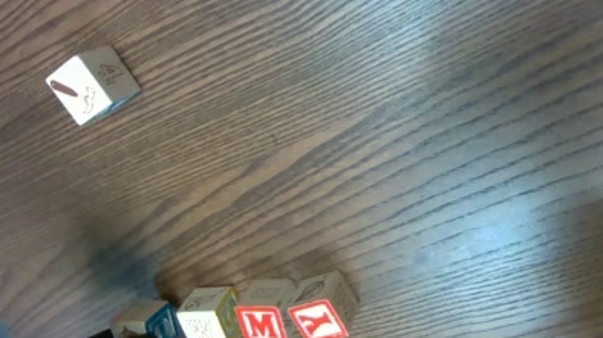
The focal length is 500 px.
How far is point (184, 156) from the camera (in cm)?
30.9
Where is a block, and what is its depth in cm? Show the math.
Location: (94, 83)
Endpoints: (63, 104), (122, 62)
Apparent span = √((122 − 63)² + (104 − 62)²) = 72 px
Physical span ≈ 3.9 cm
Depth = focal length × physical span / apparent span = 500 × 3.9 / 72 = 27.1 cm
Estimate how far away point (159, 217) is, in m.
0.336
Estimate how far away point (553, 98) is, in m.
0.241
